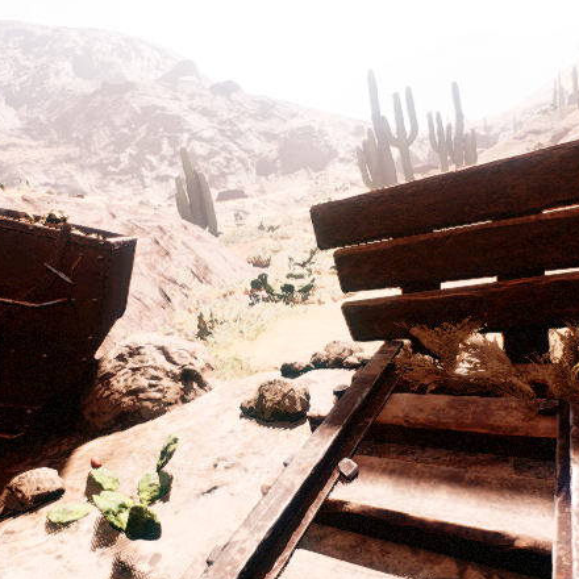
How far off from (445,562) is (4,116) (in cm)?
7913

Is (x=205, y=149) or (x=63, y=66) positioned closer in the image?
(x=205, y=149)

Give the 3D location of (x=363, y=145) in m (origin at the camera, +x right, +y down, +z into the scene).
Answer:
(3.48, -6.65, 21.06)

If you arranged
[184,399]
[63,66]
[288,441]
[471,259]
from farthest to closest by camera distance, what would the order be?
[63,66] → [184,399] → [288,441] → [471,259]

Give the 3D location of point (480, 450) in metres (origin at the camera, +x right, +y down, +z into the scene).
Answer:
(0.64, 0.54, 1.36)

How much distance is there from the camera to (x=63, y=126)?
60444 mm

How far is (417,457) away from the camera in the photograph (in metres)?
1.53

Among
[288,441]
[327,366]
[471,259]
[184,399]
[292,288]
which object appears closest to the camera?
[471,259]

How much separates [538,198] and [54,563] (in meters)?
2.01

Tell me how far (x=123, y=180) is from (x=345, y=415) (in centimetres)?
5202

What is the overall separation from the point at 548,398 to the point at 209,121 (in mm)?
58363

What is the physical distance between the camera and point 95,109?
196 feet

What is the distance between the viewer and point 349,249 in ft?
6.11

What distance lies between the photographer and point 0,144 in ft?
185

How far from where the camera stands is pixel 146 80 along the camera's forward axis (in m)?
71.7

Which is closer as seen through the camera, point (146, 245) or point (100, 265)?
point (100, 265)

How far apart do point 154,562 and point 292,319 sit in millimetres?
3445

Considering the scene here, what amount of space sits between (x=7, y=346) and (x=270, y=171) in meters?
49.0

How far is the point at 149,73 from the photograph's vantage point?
7781cm

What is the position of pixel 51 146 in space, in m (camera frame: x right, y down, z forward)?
(-31.48, -18.46, 57.56)

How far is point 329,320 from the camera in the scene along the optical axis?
4.52 meters

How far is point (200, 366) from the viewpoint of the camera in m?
2.73

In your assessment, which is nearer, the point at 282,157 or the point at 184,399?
the point at 184,399
